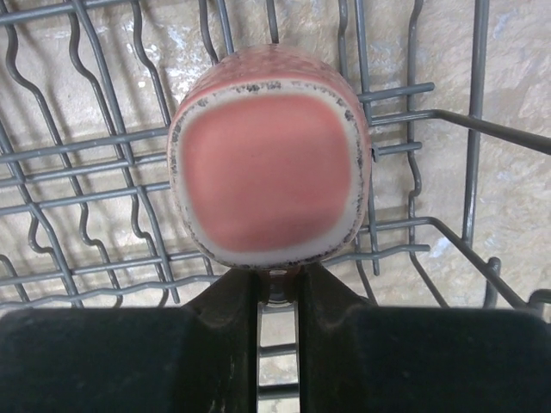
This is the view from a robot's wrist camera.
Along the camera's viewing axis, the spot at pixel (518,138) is 11 centimeters out.
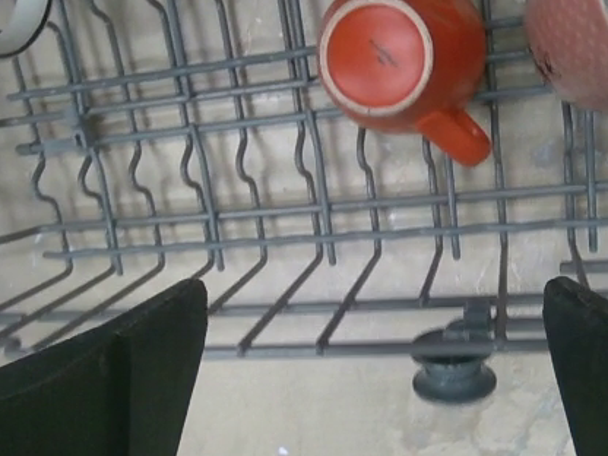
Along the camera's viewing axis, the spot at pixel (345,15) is 19 centimeters out.
